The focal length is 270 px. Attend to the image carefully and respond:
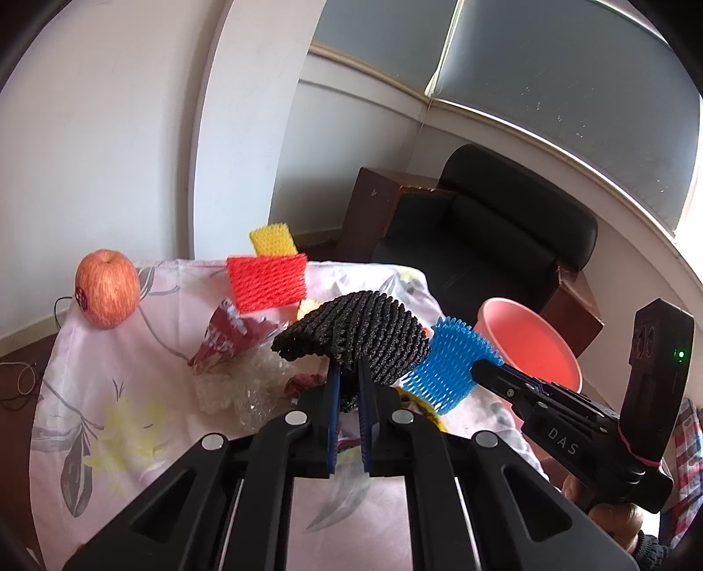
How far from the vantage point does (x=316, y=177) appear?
1.180 m

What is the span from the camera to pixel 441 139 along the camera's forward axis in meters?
1.311

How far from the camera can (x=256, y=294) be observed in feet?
0.942

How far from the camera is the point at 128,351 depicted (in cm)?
19.6

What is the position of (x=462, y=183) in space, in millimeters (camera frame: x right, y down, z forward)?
(518, -528, 1097)

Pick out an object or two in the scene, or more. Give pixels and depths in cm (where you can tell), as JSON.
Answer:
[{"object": "yellow net", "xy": [273, 240]}, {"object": "apple", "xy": [108, 294]}, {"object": "wooden side table", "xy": [374, 211], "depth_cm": 86.5}, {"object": "red net", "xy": [268, 277]}, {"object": "black armchair", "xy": [483, 233], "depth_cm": 103.6}, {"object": "black foam fruit net", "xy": [356, 334]}]

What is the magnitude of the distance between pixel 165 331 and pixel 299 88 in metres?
1.022

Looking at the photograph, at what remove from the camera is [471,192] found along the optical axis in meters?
1.079

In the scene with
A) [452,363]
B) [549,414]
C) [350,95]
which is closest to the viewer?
[549,414]

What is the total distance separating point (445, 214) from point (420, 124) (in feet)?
2.284

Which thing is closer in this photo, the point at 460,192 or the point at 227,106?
the point at 227,106

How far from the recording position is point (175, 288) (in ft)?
0.908

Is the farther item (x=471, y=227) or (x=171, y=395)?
(x=471, y=227)

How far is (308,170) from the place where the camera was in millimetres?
1122

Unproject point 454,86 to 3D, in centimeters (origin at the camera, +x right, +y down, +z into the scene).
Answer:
(59.4, -120.9, 110.7)

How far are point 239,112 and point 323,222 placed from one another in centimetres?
86.1

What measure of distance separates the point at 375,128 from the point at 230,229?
0.906 metres

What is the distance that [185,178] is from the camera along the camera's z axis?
671 millimetres
